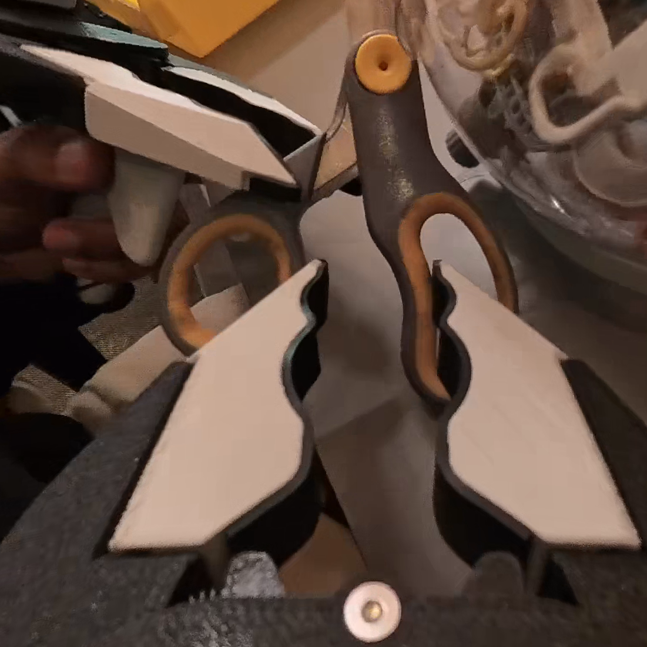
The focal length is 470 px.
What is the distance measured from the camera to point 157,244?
0.562 feet

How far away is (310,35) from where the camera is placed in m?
0.341

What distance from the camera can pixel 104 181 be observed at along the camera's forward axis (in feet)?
0.570

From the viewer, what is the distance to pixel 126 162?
168 millimetres

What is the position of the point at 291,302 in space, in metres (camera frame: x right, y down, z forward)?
(-0.006, -0.005, 0.115)

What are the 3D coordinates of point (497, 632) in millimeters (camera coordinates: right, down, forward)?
(19, 33, 49)

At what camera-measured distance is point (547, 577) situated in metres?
0.061

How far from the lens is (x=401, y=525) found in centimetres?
15.0

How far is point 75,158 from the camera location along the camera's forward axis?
0.553 feet

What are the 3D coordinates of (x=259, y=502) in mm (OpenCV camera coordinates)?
(-8, 25, 70)

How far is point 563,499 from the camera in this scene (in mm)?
65

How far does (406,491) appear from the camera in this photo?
154 mm
